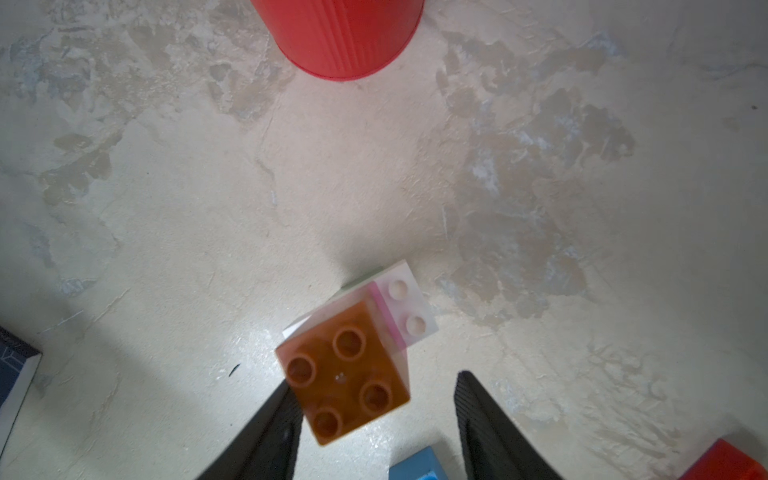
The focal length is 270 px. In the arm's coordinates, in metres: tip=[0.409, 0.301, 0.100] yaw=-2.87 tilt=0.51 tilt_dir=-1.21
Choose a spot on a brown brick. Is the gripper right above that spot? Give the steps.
Brown brick: at (347, 384)
Going straight down, the gripper lands at: (381, 391)
Offset right in the picture ~ -0.010 m
Offset up in the picture ~ 0.007 m
Picture right, in the arm's axes = (cos(yaw), sin(yaw)) = (cos(-2.87), sin(-2.87)) = (-0.963, -0.268)
Picture up, in the arm's axes = (-sin(yaw), cos(yaw)) = (0.268, -0.963)
Move = offset right * picture right + offset up * picture up = -0.010 * (-0.963, -0.268) + 0.007 * (0.268, -0.963) = (0.012, -0.004) m
Target = tip + move = (0.409, 0.301) + (0.012, -0.004) = (0.421, 0.297) m
Distance to move = sqrt(0.012**2 + (-0.004)**2) = 0.013 m
Lined up (within 0.02 m)? 0.013 < 0.02, so yes
